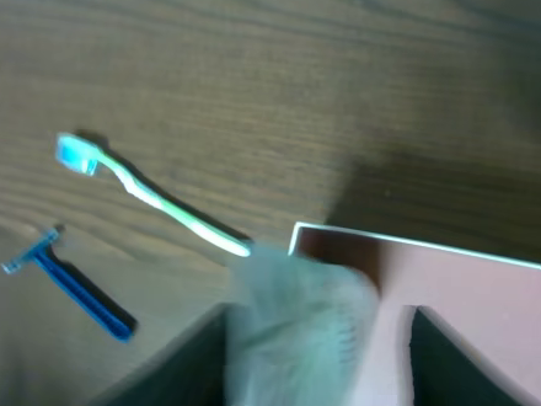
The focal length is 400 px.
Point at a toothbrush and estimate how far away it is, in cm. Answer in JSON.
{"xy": [81, 155], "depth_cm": 31.9}
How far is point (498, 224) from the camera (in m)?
0.28
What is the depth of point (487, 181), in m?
0.28
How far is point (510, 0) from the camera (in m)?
0.30
